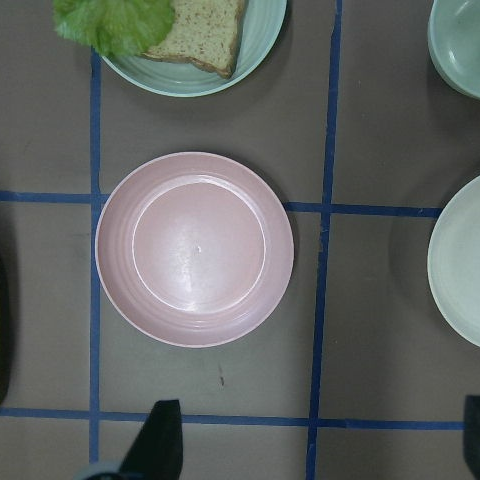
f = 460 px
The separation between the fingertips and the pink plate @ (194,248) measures 0.359 metres.
